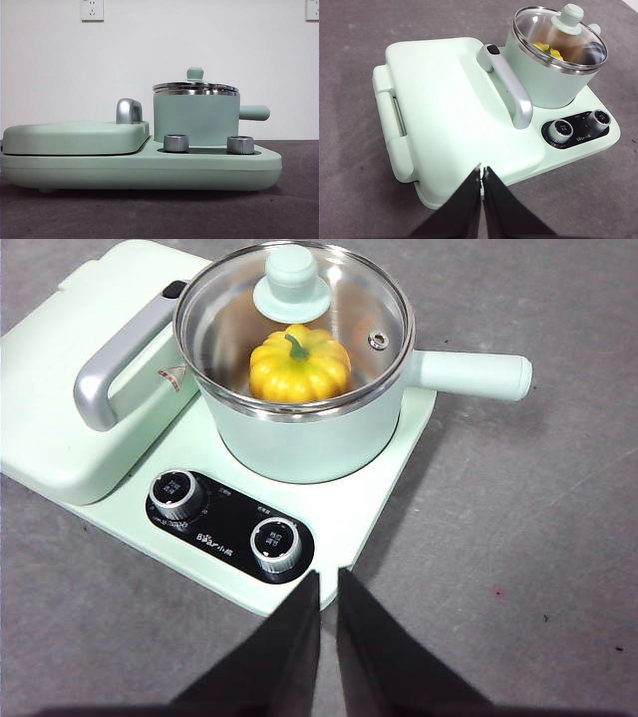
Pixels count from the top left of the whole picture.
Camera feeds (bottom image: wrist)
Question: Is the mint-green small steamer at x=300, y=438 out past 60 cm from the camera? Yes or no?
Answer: no

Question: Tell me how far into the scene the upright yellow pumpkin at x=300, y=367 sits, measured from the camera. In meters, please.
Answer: 0.334 m

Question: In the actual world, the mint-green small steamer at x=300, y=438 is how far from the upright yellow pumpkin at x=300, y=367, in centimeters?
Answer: 7.2 cm

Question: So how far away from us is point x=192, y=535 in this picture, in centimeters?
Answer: 32.4 cm

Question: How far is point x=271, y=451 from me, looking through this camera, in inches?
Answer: 12.1 in

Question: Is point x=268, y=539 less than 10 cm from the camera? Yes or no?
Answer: no

